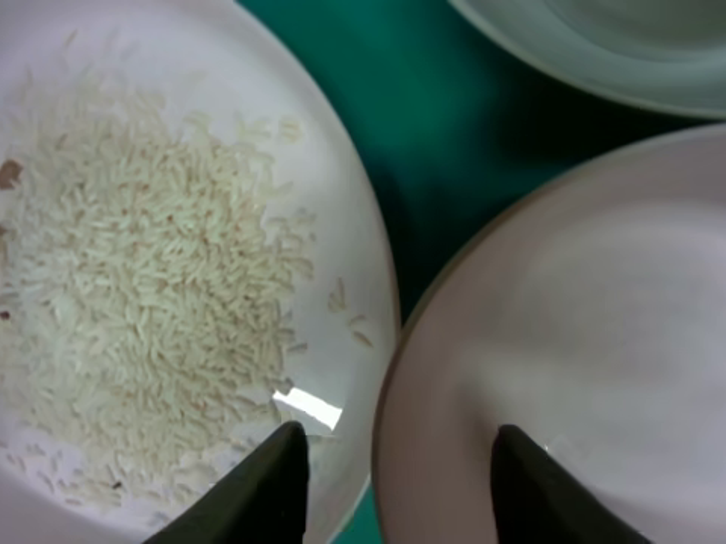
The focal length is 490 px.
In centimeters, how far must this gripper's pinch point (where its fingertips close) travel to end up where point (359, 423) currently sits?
4.3

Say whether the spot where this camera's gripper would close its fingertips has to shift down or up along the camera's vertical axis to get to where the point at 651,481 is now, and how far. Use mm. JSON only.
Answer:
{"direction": "down", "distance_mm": 20}

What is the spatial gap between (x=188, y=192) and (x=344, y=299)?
0.169 feet

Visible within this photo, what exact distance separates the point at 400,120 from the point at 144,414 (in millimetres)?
114

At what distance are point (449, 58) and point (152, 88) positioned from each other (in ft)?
0.268

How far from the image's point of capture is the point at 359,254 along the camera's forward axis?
0.129 metres

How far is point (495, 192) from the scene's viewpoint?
124 millimetres

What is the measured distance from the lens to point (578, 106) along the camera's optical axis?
115 mm

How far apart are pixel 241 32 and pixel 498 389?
0.106 metres

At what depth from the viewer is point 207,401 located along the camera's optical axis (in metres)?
0.146

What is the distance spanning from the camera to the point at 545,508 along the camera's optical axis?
0.204ft

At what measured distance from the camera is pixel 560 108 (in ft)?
0.383

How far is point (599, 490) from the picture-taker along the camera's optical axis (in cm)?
12.4

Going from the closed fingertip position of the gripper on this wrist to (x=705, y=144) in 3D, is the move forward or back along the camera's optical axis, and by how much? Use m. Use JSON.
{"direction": "back", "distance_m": 0.021}

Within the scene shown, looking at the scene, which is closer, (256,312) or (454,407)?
(454,407)

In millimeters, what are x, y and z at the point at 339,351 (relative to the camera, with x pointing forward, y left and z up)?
(137, 6, -22)

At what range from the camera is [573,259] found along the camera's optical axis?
11.5 cm

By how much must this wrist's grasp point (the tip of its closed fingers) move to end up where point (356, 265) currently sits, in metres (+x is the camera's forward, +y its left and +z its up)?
(0.036, 0.008, 0.036)

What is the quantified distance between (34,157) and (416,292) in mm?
119

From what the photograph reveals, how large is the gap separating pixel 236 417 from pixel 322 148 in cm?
8.2

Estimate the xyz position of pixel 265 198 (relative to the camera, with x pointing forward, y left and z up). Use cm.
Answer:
(13.5, 2.6, 2.0)

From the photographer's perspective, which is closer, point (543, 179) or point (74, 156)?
point (543, 179)

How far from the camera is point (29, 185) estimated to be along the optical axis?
5.92 inches

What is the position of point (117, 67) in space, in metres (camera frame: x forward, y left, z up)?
(0.141, 0.068, 0.057)

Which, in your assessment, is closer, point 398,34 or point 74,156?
point 398,34
